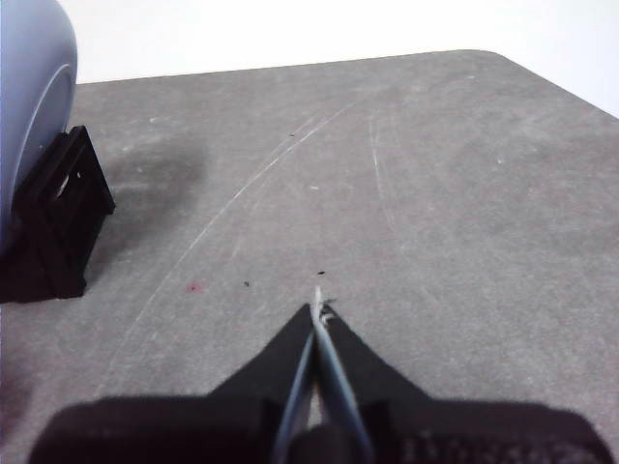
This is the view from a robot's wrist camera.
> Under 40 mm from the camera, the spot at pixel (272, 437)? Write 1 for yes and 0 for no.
0
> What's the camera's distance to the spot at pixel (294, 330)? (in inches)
4.2 in
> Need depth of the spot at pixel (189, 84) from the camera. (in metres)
0.664 m
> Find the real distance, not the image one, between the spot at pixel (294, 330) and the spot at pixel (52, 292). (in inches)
9.4 in
